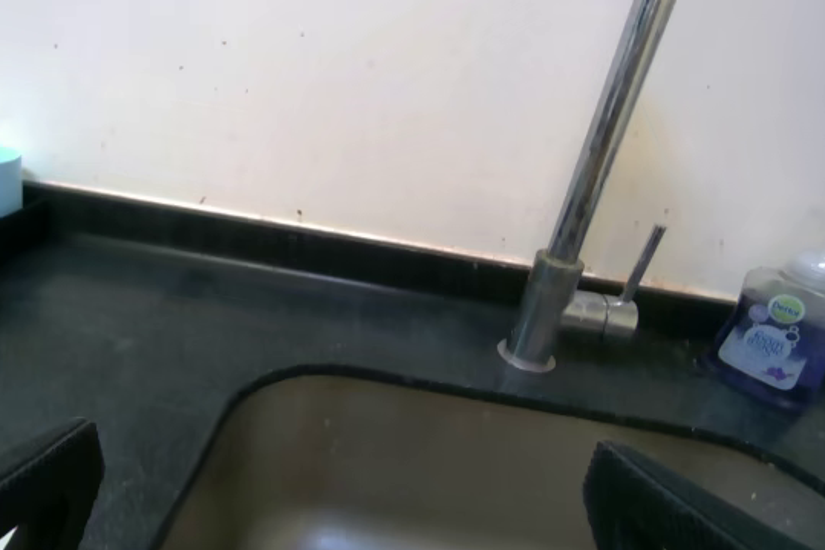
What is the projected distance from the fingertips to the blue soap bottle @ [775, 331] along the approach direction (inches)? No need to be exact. around 10 inches
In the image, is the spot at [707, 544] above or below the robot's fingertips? below
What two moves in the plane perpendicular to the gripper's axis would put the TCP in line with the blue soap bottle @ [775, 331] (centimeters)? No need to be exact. right 33 centimeters; down 14 centimeters
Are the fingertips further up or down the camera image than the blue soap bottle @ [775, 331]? down
